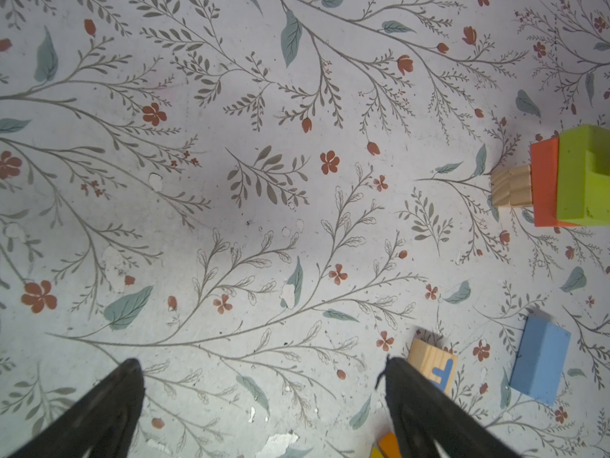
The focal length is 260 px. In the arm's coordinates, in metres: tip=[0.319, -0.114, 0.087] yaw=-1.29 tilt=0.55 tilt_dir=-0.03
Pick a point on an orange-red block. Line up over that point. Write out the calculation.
Orange-red block: at (544, 186)
Where the gripper would land: (242, 312)
Error right in the picture ≈ 0.220 m
Error up in the picture ≈ 0.084 m
Picture right, in the arm's axes = (cos(yaw), sin(yaw)) = (cos(-1.29), sin(-1.29)) = (0.277, -0.961)
Picture up, in the arm's axes = (-sin(yaw), cos(yaw)) = (0.961, 0.277)
Move = error right × picture right + error up × picture up = 0.220 × (0.277, -0.961) + 0.084 × (0.961, 0.277) = (0.142, -0.188) m
Target = tip + move = (0.319, -0.114) + (0.142, -0.188) = (0.461, -0.302) m
Distance to move = √(0.142² + (-0.188)²) = 0.236 m
Lined up to begin with (within 0.02 m)? 0.236 ≥ 0.02, so no
